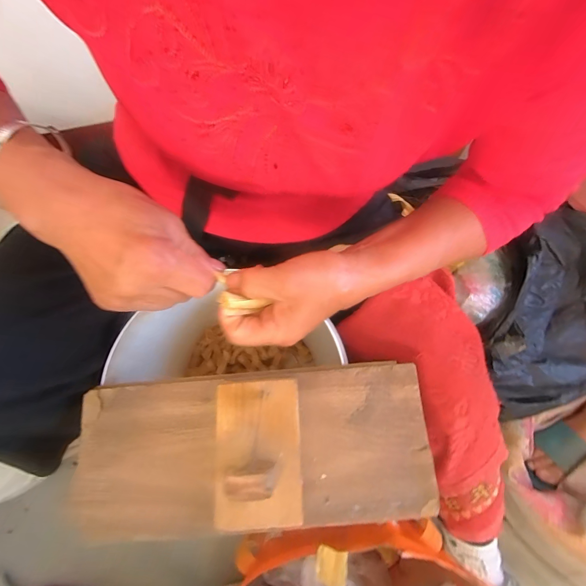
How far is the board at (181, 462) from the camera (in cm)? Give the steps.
Endpoints: (72, 476), (429, 444)
Real size ≈ 39.4 cm
Apparent size = √((429 - 72)² + (476 - 444)²) = 358 px
Focal length ≈ 310 px
Distance from the camera = focal length × real size / apparent size = 310 × 39.4 / 358 = 34.1 cm
